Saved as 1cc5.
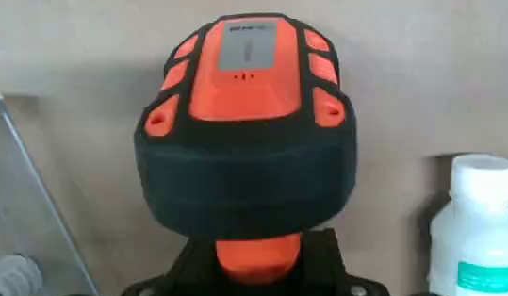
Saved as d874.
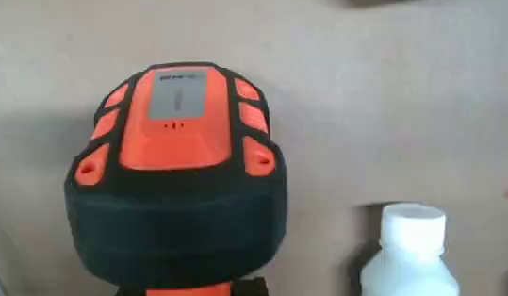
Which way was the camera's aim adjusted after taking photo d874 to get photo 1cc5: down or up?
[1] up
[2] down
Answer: [2] down
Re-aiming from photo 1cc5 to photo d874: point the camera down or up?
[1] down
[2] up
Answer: [2] up
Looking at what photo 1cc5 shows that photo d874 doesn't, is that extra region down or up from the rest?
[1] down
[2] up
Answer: [1] down
